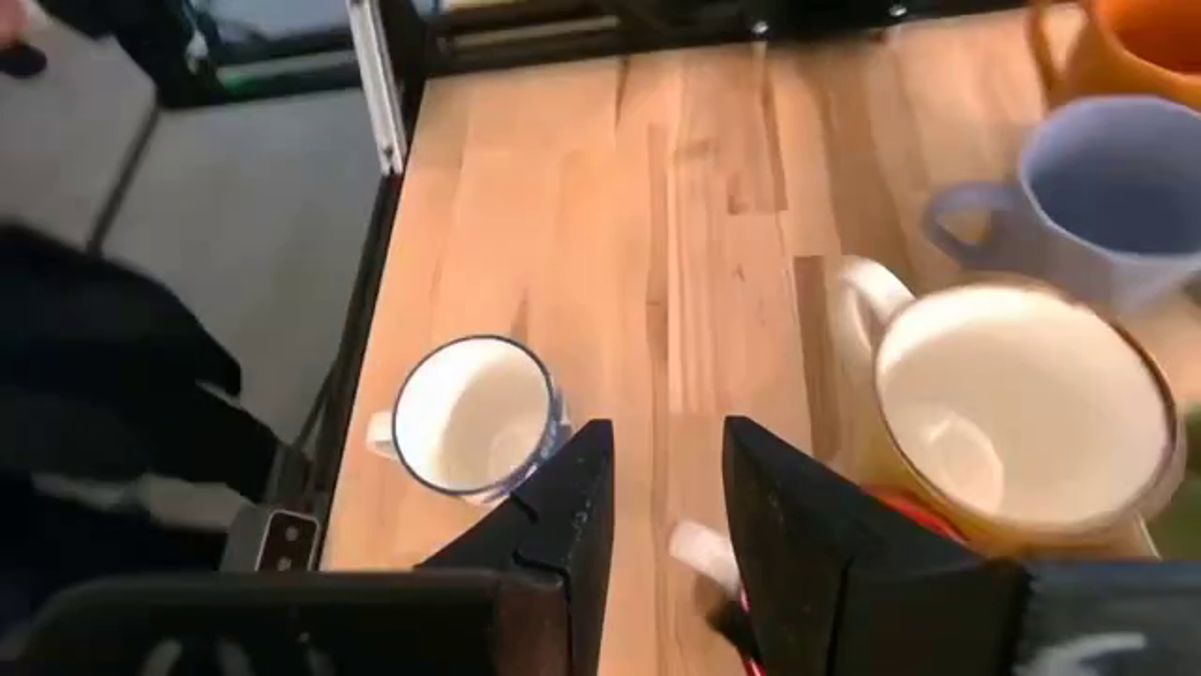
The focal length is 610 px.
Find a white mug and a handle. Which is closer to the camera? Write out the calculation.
White mug: at (473, 425), depth ≈ 32.4 cm
Handle: at (873, 291), depth ≈ 24.7 cm
Comparison: 24.7 < 32.4
Answer: handle
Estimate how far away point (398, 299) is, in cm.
47.0
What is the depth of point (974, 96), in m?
0.46
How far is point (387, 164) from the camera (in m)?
0.53
